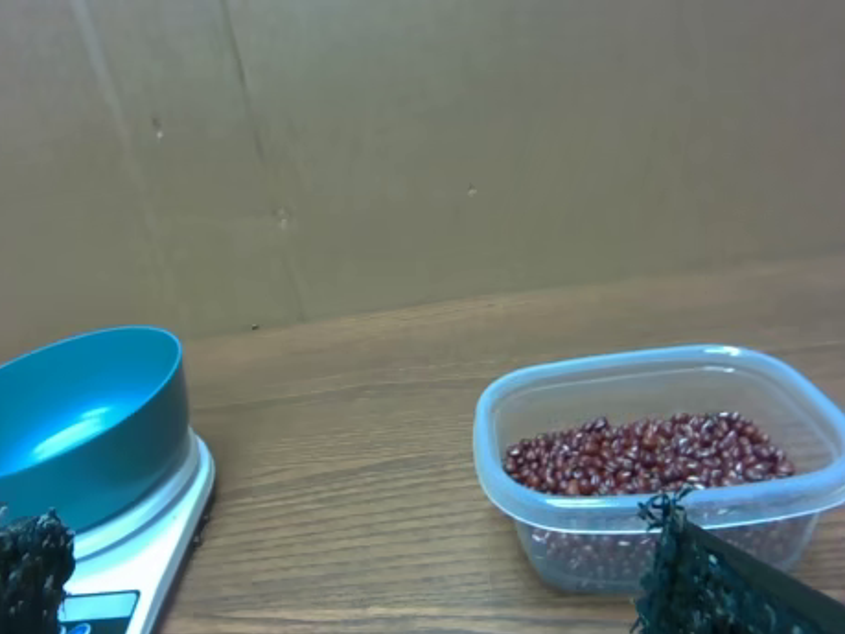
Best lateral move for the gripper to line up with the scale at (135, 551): left.
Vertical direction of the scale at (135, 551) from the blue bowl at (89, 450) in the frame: down
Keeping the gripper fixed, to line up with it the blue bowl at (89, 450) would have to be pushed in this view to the right.
